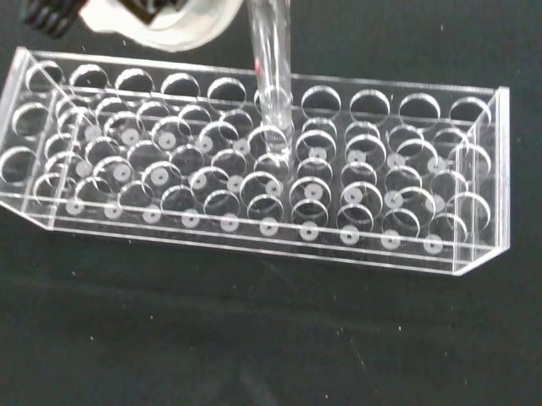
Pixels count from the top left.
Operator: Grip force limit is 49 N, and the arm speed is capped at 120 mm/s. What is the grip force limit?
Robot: The grip force limit is 49 N.
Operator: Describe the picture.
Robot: A clear plastic rack with rows of round holes sits on a dark surface, with a clear tube standing in it and part of a white and black device at the top edge.
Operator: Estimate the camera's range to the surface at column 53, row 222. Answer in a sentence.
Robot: The depth of the surface at column 53, row 222 is 31.6 centimetres.
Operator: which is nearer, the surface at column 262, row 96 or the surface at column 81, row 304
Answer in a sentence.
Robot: The nearer to the camera, of the surface at column 262, row 96 and the surface at column 81, row 304, is the surface at column 262, row 96.
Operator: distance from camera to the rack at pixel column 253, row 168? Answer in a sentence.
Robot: Along the camera's viewing axis, the rack at pixel column 253, row 168 is 32.0 centimetres out.
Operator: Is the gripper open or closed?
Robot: Can't tell; its jaws aren't clearly visible.
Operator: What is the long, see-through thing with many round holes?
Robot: It is a clear plastic test tube rack.
